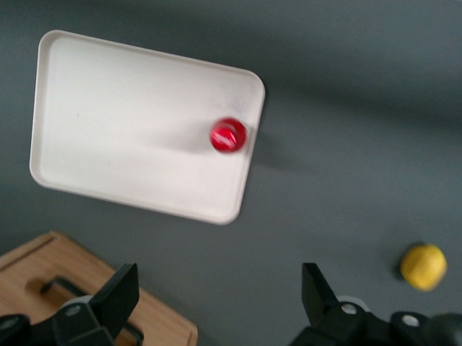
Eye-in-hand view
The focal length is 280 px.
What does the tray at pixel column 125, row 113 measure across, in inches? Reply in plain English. The real width of the tray at pixel column 125, row 113 is roughly 10.7 inches.
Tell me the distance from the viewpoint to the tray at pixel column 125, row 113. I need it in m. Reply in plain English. The distance from the camera to the tray at pixel column 125, row 113 is 0.478 meters.
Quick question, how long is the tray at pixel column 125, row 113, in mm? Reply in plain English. A ruler laid along the tray at pixel column 125, row 113 would read about 385 millimeters.
